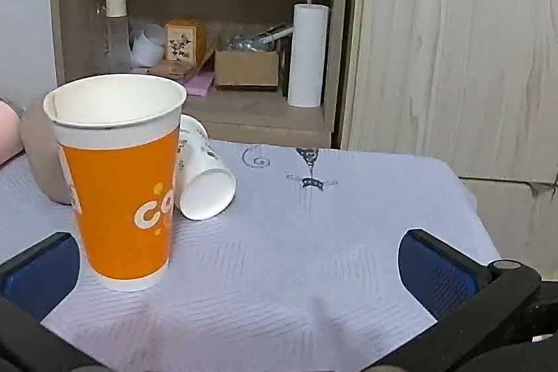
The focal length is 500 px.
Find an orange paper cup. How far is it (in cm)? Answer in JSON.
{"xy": [115, 126], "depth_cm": 26.7}
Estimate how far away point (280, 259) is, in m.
0.363
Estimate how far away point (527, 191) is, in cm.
74.0
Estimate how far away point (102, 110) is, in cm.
32.4
